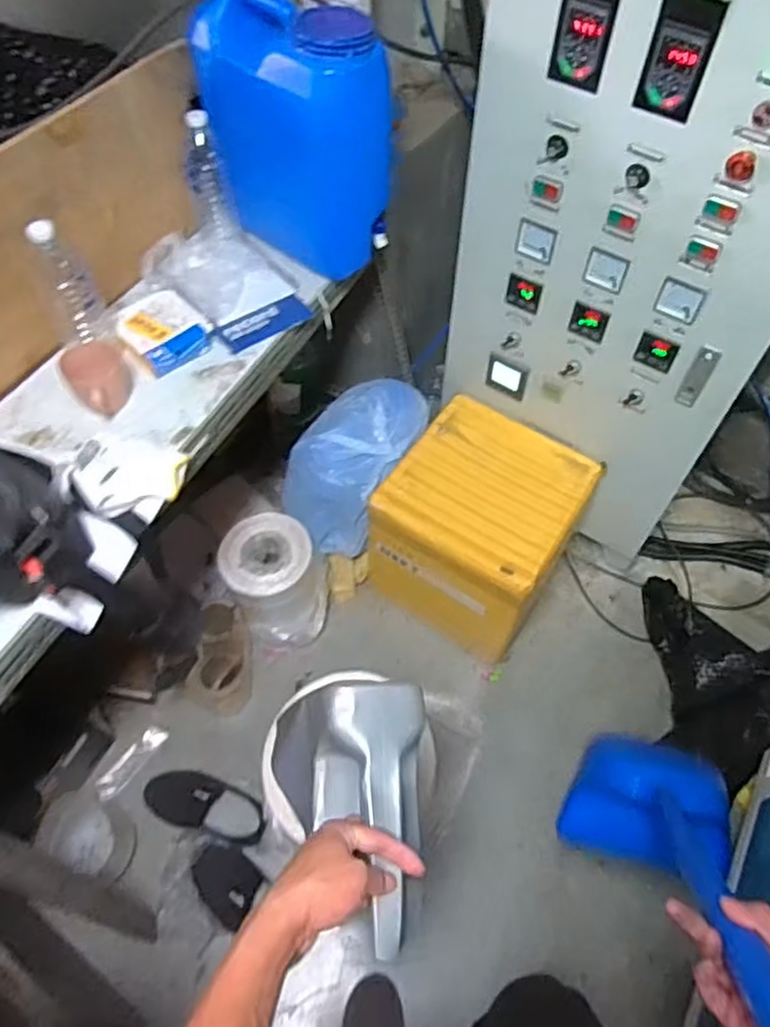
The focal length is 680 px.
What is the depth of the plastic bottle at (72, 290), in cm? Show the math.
Edges: (44, 218), (90, 341)
Actual span ≈ 19.3 cm
Apparent span = √((90 - 44)² + (341 - 218)²) = 131 px
Distance = focal length · actual span / apparent span = 680 · 19.3 / 131 = 100.2 cm
